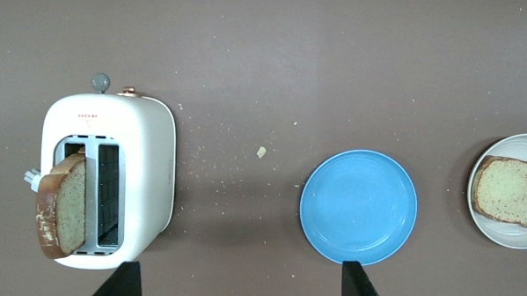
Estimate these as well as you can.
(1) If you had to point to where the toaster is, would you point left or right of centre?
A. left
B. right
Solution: A.
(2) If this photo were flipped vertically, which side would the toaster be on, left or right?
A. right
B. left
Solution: B.
